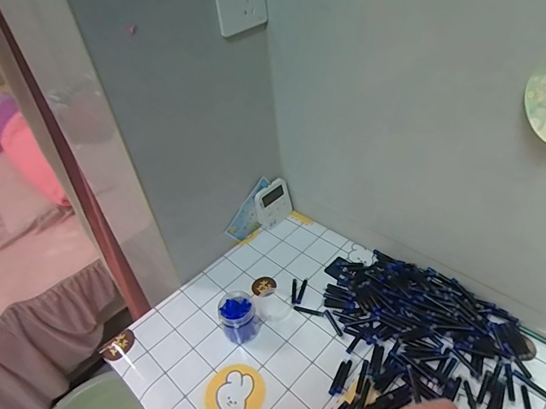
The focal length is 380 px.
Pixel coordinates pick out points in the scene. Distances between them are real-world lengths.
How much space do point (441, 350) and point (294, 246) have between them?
11.37 inches

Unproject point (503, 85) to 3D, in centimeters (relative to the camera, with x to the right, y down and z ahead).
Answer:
(23.6, -12.2, 39.0)

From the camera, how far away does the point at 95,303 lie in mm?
1049

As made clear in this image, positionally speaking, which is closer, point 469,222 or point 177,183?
point 469,222

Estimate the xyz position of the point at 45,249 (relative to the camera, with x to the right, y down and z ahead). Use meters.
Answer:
(-0.633, 0.125, 1.059)

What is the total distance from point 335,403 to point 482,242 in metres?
0.285

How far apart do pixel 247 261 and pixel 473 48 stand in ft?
1.505

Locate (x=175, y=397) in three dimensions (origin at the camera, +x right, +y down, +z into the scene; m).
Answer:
(-0.128, 0.253, 0.499)

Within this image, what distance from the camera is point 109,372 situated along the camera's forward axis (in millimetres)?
1150

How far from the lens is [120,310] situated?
1121 millimetres

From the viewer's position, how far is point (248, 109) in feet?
2.090

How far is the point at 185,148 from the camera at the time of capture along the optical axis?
0.578m

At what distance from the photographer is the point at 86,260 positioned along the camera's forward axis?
3.568 feet

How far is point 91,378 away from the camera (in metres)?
1.152

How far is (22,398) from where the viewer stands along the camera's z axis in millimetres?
1039

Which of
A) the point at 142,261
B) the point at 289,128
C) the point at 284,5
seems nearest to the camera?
the point at 284,5

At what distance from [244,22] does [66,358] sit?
1.035 m

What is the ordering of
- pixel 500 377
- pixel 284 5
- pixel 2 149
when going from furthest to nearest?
pixel 2 149
pixel 284 5
pixel 500 377

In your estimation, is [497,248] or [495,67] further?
[497,248]

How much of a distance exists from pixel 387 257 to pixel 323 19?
384 millimetres

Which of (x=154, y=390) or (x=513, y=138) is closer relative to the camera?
(x=513, y=138)

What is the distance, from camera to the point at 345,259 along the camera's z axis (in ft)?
2.157

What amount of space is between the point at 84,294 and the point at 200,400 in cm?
65.6
